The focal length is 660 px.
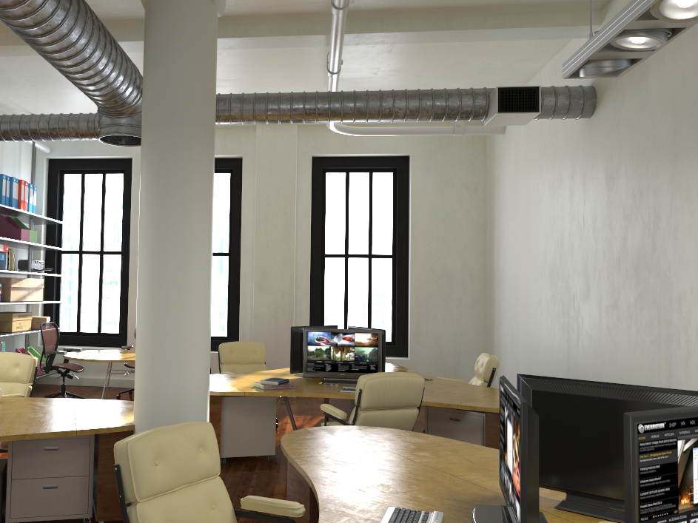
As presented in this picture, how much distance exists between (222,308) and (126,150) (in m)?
7.38

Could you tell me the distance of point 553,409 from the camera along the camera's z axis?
126 inches

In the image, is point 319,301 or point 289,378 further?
point 319,301

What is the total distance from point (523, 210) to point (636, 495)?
7.14 meters

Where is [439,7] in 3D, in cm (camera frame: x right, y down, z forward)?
(85, -245, 663)

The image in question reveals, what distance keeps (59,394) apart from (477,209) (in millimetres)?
7024

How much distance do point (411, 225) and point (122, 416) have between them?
7.19m

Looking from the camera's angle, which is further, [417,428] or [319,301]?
[319,301]

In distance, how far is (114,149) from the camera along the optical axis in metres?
10.8

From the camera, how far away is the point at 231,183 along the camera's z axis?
11.2 meters

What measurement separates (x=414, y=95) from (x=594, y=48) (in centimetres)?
344

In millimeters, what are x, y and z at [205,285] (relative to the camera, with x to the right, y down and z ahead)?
(-961, 161, 4345)

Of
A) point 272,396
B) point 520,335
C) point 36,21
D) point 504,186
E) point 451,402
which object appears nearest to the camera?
point 36,21

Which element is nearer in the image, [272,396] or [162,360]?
[162,360]

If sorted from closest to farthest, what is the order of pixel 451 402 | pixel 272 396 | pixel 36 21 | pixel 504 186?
1. pixel 36 21
2. pixel 451 402
3. pixel 272 396
4. pixel 504 186

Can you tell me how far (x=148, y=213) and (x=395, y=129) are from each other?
6271 millimetres

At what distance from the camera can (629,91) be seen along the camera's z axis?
6.31 meters

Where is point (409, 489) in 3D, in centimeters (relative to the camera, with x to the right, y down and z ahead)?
(28, 107, 321)

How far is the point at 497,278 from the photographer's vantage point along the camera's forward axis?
34.1 feet

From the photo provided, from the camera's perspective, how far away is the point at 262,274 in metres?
10.6

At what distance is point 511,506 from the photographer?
2.72 metres

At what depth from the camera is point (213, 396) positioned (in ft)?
19.8

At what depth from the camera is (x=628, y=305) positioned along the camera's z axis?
247 inches
